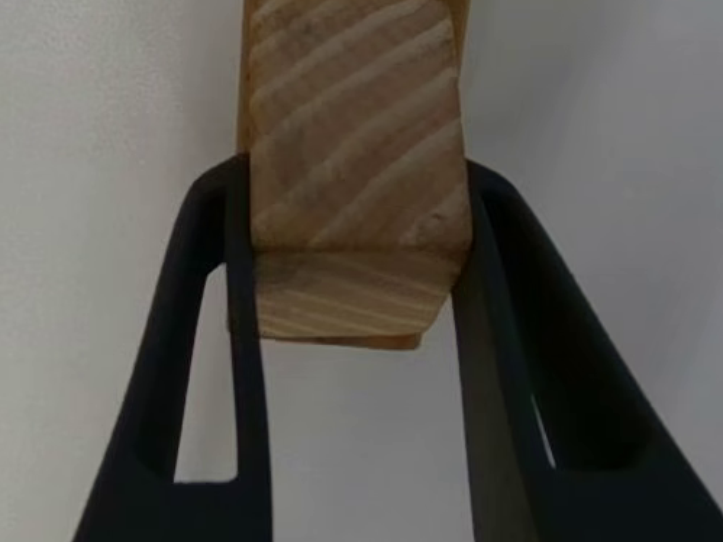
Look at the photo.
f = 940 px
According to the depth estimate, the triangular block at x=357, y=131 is 4.4 inches from the camera.
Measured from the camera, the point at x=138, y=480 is 3.1 inches away.
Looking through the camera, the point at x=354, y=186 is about 4.3 inches away.
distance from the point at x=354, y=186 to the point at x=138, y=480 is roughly 1.7 inches
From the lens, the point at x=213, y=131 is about 6.6 inches away.
